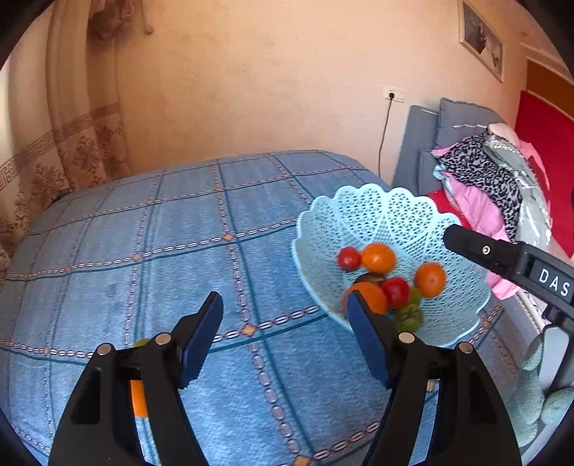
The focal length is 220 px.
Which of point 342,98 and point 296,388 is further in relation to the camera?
point 342,98

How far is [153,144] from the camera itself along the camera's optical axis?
90.5 cm

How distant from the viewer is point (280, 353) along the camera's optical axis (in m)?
0.172

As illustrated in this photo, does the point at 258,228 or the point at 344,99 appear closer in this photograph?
the point at 258,228

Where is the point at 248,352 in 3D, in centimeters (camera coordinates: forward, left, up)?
(17.2, 3.1, -10.0)

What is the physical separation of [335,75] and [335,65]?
0.061 meters

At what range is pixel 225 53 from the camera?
0.732 metres

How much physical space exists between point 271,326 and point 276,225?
14.3 centimetres

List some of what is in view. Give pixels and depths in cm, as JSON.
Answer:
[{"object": "pale blue lattice basket", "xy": [387, 212], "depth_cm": 27.5}, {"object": "blue checked tablecloth", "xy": [144, 233], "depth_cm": 27.0}]

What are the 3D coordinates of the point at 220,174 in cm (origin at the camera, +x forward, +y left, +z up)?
(41.5, 12.8, 12.4)

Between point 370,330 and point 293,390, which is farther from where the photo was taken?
point 293,390

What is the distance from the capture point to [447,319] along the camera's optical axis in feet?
0.517

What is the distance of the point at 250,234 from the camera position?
0.283 metres

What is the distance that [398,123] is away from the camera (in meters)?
1.207

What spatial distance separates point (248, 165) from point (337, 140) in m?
0.948

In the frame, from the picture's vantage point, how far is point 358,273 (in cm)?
23.6

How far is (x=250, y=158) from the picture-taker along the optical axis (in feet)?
1.582

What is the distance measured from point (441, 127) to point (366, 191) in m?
1.421
